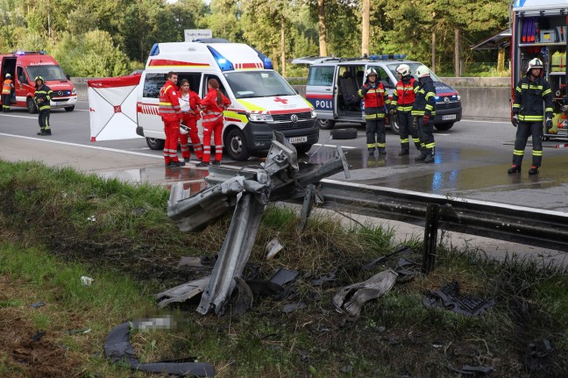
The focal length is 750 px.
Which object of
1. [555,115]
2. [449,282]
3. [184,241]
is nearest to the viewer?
[449,282]

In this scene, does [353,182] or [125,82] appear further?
[125,82]

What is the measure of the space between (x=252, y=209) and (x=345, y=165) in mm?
1120

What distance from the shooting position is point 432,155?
46.1ft

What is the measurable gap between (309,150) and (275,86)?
1604 millimetres

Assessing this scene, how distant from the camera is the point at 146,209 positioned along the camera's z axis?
350 inches

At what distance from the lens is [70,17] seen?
2344 inches

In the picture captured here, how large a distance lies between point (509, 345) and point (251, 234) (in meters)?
2.16

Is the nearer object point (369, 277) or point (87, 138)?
point (369, 277)

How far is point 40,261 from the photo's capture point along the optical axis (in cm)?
721

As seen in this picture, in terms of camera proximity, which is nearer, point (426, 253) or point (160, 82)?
point (426, 253)

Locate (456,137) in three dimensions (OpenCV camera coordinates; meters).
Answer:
(4.10, -1.23, 17.80)

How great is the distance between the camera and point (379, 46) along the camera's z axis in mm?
46656

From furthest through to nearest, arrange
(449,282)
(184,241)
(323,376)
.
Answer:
(184,241) > (449,282) > (323,376)

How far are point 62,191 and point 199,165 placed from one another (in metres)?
4.93

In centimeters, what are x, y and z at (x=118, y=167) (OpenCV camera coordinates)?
(-321, -41, 1452)

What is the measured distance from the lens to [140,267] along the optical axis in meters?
7.02

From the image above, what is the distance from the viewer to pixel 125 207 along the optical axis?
8.95 metres

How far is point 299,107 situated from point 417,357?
35.2 ft

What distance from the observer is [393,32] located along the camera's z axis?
45.0 m

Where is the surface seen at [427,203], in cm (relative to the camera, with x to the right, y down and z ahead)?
(121, 13, 632)

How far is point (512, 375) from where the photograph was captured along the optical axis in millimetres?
4473

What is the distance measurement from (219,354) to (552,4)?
37.3ft
